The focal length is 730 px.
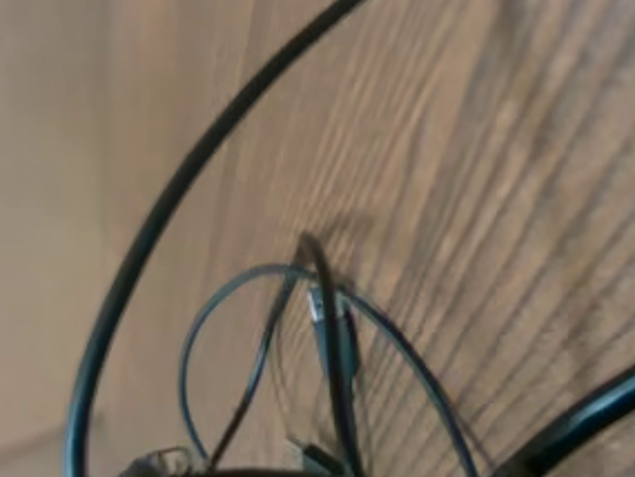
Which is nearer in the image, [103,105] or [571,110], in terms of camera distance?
[571,110]

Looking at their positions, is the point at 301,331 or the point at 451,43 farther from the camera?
the point at 301,331

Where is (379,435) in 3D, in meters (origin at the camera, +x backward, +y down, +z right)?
(-0.298, 0.081, 0.026)

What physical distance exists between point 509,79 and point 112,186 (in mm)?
441

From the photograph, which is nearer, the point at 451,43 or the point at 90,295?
the point at 451,43

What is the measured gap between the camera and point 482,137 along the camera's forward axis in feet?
0.63

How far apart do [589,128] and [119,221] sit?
47.4 centimetres

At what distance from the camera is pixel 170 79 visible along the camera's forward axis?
385 mm

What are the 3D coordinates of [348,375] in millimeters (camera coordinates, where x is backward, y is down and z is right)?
(-301, 57, 13)

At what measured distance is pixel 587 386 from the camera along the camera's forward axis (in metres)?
0.19

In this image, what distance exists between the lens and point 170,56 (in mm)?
375

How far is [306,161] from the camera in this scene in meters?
0.28

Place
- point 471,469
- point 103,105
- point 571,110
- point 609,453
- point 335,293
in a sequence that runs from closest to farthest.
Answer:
point 571,110 < point 609,453 < point 471,469 < point 335,293 < point 103,105

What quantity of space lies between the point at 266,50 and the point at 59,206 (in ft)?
1.19

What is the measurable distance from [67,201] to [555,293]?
1.581ft

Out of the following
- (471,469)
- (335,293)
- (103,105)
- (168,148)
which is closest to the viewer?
(471,469)

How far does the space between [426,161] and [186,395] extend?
39.7 centimetres

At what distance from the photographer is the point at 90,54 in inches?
18.73

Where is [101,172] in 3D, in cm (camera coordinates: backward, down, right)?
(-57.7, -5.2, -16.9)

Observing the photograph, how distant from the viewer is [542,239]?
0.605ft

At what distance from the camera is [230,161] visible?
13.74 inches

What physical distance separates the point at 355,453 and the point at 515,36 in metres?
0.20

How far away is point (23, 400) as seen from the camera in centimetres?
84.9
